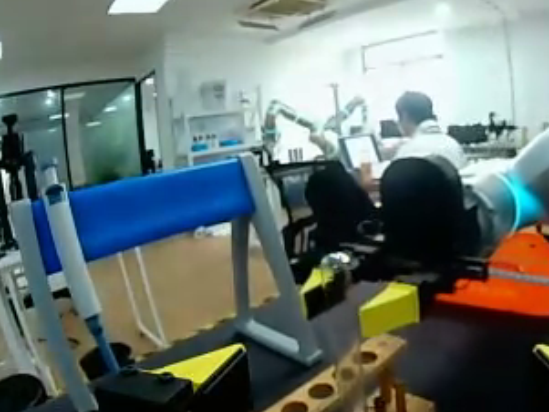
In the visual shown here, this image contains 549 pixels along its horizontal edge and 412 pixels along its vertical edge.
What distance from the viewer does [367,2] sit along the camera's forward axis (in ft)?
13.316

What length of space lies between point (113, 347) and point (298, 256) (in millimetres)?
976

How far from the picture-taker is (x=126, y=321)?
8.378ft

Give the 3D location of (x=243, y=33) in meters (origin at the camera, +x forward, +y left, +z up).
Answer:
(5.079, 0.552, 2.378)

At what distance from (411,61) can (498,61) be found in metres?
1.422

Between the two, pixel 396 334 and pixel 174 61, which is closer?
pixel 396 334

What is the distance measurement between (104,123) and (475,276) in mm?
6149

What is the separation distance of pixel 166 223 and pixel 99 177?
581.8cm

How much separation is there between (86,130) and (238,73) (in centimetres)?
247.5

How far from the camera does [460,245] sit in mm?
285

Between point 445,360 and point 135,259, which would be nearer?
point 445,360

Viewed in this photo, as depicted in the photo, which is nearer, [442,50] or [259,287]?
[259,287]

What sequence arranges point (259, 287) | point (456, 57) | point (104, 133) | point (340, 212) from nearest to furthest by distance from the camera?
point (340, 212), point (259, 287), point (456, 57), point (104, 133)

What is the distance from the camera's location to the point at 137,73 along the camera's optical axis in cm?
559.3

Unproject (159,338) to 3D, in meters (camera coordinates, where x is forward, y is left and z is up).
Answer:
(2.259, 0.756, -0.795)

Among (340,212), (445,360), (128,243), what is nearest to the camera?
(128,243)

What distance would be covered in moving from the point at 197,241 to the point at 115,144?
96.83 inches

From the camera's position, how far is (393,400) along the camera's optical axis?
13.85 inches

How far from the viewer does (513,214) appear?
365 mm

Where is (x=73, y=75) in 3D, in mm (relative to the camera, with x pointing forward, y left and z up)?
(5064, 3157, 1874)

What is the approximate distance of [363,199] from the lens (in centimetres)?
141.8

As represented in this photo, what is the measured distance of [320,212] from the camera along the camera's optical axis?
155.2cm

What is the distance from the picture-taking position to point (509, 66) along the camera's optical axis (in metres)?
4.275
